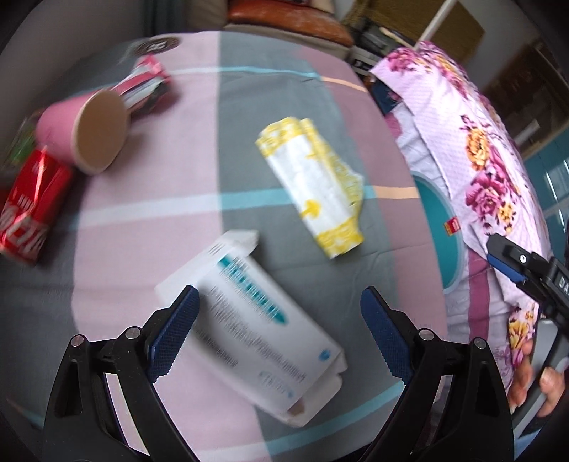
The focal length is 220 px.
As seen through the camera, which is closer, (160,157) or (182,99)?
(160,157)

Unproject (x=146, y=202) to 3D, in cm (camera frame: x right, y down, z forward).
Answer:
(-10.7, -2.4, 15.4)

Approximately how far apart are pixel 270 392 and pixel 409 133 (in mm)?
695

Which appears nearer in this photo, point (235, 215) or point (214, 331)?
point (214, 331)

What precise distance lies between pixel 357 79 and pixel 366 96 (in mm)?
58

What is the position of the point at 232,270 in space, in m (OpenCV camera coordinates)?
(-0.028, 0.024, 0.132)

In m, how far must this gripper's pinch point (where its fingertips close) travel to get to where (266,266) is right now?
0.035

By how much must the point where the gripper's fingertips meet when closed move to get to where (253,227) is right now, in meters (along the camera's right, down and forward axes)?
(-0.020, -0.038, 0.040)

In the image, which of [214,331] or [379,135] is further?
[379,135]

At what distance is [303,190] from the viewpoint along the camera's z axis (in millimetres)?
178

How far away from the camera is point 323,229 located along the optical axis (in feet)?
0.547

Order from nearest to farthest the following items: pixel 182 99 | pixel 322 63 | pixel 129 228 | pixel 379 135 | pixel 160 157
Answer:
pixel 129 228, pixel 160 157, pixel 182 99, pixel 379 135, pixel 322 63

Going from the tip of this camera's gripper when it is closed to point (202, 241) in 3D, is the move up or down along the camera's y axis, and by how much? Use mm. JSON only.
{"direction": "up", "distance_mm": 27}

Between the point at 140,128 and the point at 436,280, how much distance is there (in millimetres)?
371

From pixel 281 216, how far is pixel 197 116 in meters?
0.139

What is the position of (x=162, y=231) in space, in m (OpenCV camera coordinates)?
(-0.089, 0.000, 0.151)

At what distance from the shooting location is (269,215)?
17.8 cm

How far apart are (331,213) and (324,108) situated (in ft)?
0.542

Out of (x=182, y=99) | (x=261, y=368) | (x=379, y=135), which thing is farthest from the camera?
(x=379, y=135)

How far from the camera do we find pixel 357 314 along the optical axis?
0.556 ft

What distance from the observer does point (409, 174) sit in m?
0.253

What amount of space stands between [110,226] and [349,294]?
207 mm

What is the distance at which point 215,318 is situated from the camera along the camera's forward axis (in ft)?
0.392

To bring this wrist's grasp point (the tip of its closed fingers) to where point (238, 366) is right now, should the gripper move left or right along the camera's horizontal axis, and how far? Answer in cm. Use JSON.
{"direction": "left", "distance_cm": 2.5}

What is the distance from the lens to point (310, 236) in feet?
0.594

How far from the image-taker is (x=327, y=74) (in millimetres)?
288

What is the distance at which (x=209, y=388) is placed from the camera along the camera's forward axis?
0.121m
